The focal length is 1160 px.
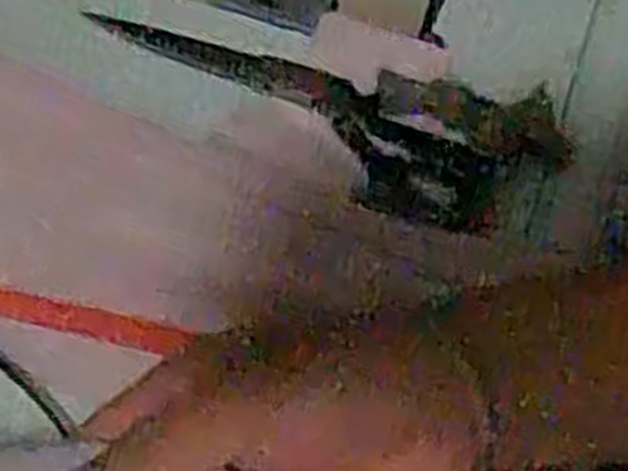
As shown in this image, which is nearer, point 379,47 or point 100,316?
point 100,316

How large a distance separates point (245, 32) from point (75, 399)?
224 mm

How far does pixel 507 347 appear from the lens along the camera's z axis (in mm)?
449

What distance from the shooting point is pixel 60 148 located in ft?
1.75

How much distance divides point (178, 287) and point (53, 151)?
0.285 feet

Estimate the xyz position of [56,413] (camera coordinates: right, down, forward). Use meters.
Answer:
(-0.108, 0.074, 0.496)

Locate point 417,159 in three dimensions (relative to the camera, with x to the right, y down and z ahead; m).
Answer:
(0.051, -0.037, 0.562)

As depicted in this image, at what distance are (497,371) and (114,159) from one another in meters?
0.20

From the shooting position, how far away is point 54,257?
52.5 centimetres

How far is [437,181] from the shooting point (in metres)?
0.55

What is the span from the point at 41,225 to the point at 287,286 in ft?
0.38

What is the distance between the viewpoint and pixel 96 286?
0.52m

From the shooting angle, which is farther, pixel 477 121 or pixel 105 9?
pixel 105 9

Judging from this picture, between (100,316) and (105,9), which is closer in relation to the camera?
(100,316)

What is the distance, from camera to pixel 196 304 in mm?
511

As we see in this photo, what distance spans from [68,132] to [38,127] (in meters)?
0.01

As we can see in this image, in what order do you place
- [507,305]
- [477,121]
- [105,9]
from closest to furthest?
1. [507,305]
2. [477,121]
3. [105,9]

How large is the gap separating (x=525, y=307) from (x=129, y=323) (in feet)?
0.57

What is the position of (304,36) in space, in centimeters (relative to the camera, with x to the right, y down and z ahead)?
(-0.5, -10.4, 60.9)

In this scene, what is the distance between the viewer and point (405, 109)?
1.902ft

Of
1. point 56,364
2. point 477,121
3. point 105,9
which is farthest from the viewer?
point 105,9

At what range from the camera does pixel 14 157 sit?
0.54m

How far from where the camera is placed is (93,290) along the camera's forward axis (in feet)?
1.71
